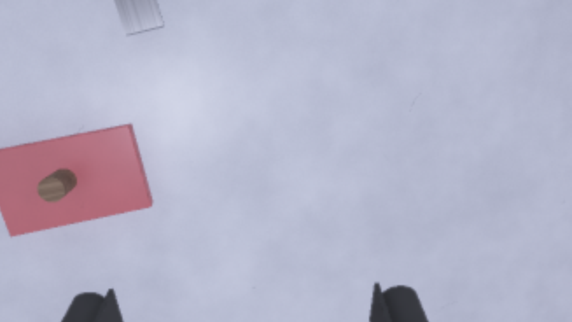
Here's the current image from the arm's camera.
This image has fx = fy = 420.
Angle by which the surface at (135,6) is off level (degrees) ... 0 degrees
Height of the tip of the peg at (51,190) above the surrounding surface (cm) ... 2.0 centimetres
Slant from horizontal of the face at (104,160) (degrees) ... 0 degrees
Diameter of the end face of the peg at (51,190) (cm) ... 1.2 centimetres
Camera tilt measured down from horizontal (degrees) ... 75 degrees
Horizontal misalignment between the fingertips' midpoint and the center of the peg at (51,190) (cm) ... 8.3 centimetres
